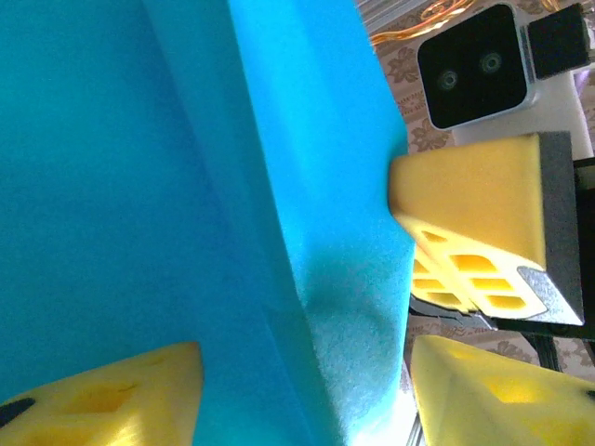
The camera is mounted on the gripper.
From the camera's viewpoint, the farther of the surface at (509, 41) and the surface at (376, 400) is the surface at (509, 41).
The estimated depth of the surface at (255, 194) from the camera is 6.7 centimetres.
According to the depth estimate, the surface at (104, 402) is 7.3 centimetres from the camera.
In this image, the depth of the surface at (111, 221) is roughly 8.8 centimetres.
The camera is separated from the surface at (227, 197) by 7.1 centimetres.
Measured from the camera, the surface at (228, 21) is 5.8 centimetres away.
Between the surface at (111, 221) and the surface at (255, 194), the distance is 4.4 centimetres.
